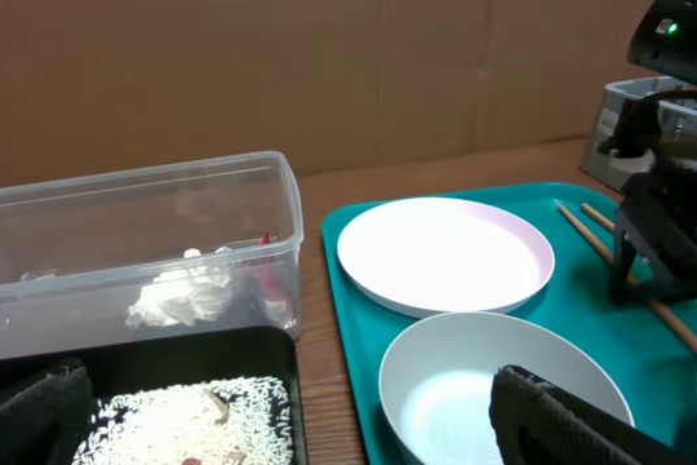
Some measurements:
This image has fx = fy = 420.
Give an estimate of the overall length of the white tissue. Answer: 61 mm
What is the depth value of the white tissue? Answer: 283 mm
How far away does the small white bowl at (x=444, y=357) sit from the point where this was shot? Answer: 271 mm
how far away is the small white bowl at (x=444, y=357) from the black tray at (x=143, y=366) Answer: 202 mm
